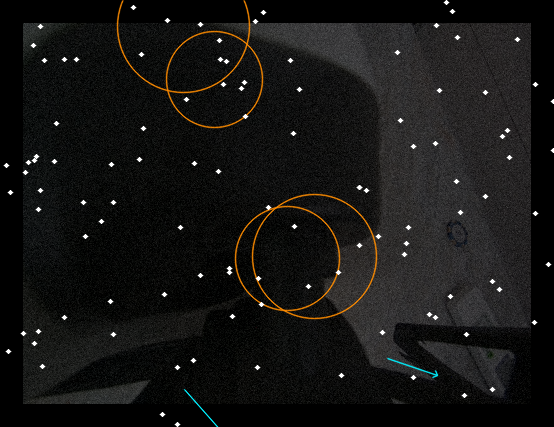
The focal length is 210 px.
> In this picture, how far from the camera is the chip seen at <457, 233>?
0.373 m
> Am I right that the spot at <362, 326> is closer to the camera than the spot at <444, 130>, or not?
yes
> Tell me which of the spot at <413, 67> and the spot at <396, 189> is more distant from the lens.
the spot at <413, 67>
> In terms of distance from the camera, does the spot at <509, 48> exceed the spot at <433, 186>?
yes
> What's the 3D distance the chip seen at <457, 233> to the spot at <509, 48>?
0.355 m
